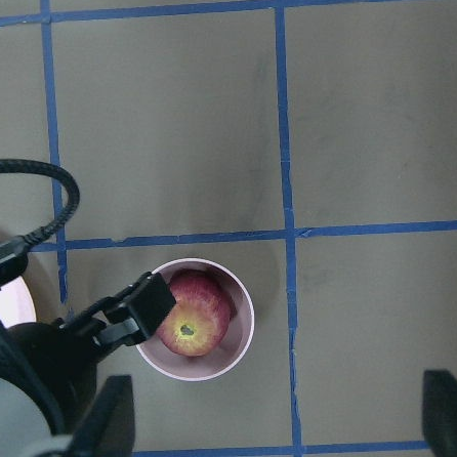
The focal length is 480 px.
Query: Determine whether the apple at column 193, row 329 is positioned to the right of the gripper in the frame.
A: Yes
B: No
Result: B: No
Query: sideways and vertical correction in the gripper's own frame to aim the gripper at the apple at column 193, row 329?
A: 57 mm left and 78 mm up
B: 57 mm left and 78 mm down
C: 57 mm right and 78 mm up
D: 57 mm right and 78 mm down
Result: B: 57 mm left and 78 mm down
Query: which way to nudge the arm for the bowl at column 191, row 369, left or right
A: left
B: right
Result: A: left
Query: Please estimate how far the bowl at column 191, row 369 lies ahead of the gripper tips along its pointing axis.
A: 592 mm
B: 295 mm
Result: B: 295 mm
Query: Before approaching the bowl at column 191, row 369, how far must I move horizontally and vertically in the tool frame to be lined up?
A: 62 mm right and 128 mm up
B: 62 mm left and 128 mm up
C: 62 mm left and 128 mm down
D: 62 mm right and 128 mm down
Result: C: 62 mm left and 128 mm down
